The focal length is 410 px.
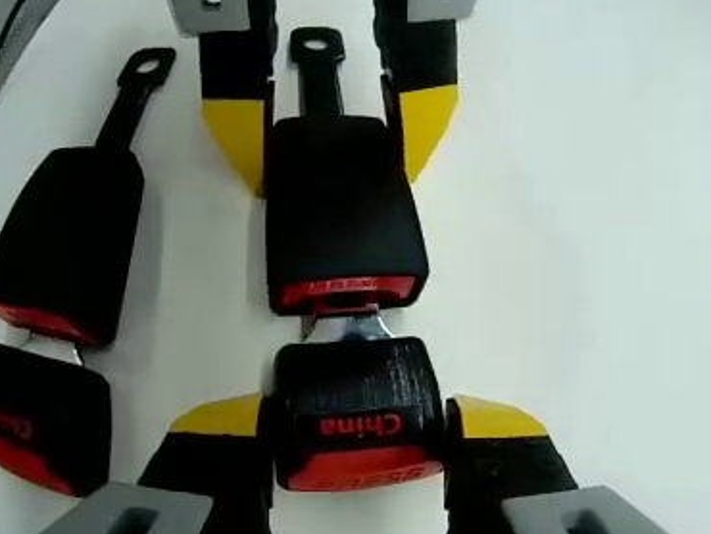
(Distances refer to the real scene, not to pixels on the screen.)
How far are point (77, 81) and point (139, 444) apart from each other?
196 millimetres

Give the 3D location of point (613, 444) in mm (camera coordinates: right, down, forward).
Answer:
(116, 83, 145)

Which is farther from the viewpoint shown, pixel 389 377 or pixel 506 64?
pixel 506 64

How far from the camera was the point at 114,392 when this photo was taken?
0.415ft

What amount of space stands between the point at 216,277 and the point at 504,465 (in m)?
0.119

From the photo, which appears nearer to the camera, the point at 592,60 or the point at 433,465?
the point at 433,465

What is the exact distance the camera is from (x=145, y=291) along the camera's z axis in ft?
0.470

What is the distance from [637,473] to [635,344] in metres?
0.065

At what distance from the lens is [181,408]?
13.0 cm

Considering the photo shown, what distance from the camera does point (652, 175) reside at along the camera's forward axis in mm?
200

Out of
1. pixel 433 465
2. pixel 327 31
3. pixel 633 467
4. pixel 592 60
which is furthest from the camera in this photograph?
pixel 592 60

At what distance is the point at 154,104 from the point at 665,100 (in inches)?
13.68

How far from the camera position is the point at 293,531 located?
4.69 inches

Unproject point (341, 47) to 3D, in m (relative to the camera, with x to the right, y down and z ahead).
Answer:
(-0.007, -0.111, 0.185)

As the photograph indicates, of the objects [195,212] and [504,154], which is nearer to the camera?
[195,212]

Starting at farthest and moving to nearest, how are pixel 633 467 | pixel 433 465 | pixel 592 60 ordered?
pixel 592 60
pixel 633 467
pixel 433 465

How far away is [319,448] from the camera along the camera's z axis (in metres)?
0.110

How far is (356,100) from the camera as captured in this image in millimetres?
184

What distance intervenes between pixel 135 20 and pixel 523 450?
0.964 ft

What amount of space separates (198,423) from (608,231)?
0.201m

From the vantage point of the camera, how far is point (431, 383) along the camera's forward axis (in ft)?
0.406

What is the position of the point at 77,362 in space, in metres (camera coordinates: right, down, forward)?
(-0.101, 0.038, 0.123)

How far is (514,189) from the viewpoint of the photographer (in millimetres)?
184
